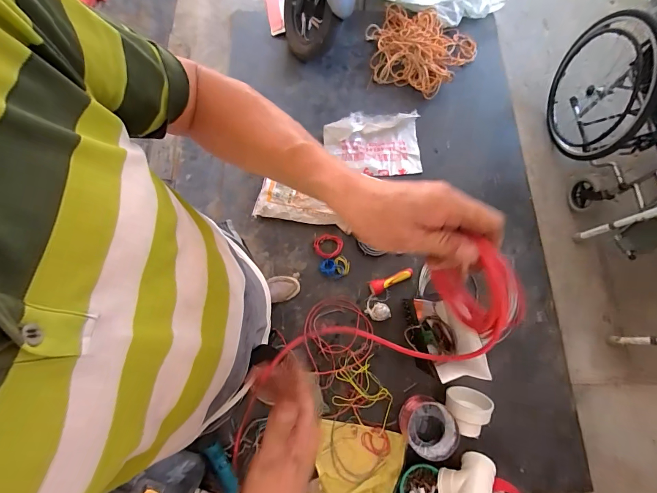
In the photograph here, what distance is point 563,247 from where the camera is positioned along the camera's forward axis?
1.617 metres

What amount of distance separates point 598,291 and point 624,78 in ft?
2.935

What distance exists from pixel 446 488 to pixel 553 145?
5.338ft

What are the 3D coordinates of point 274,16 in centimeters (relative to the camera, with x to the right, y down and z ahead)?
(-30.0, -126.7, 185.3)

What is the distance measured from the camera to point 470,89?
1.874m

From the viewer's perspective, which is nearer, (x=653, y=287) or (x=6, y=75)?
(x=6, y=75)

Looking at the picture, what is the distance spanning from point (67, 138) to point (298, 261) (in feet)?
4.091

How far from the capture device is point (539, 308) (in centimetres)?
147.1

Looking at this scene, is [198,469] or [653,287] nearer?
[198,469]

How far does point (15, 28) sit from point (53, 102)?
0.041 m

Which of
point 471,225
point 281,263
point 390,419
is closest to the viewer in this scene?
point 471,225

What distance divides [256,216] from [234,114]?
118.3 centimetres

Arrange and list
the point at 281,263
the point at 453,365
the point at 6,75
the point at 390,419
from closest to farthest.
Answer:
the point at 6,75 < the point at 453,365 < the point at 390,419 < the point at 281,263

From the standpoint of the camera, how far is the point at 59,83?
0.722 ft

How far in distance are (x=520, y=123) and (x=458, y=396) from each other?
1423 mm

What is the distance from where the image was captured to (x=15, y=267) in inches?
7.04

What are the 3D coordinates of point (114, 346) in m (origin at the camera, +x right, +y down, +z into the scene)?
(-0.149, 0.069, 0.234)

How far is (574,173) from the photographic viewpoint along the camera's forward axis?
1.639m

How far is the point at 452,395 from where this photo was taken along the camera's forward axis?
1.290 meters

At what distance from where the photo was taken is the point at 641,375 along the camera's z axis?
4.471ft

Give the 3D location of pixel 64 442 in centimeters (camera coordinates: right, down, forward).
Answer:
(-16.1, 11.9, 20.5)

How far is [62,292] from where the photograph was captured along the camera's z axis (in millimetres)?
201

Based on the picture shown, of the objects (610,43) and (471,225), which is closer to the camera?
(471,225)
